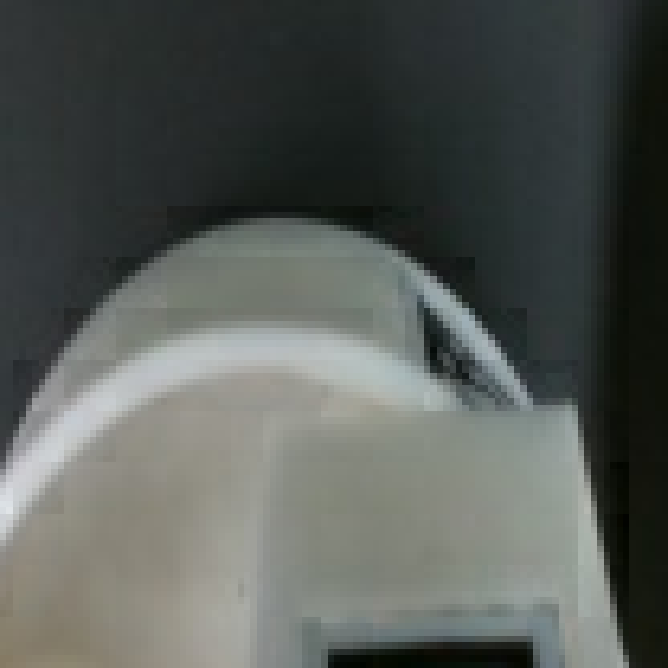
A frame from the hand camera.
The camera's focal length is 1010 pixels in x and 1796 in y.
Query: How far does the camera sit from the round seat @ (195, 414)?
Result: around 5.4 inches
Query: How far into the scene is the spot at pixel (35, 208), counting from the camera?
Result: around 5.6 inches
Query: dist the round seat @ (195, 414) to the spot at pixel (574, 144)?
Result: around 2.2 inches
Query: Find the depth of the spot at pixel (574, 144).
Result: around 5.5 inches
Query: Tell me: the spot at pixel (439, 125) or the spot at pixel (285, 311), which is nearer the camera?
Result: the spot at pixel (285, 311)
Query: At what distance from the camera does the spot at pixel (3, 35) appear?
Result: around 5.5 inches
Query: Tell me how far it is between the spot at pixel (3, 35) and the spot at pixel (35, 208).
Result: around 0.5 inches
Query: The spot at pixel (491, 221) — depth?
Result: around 5.6 inches
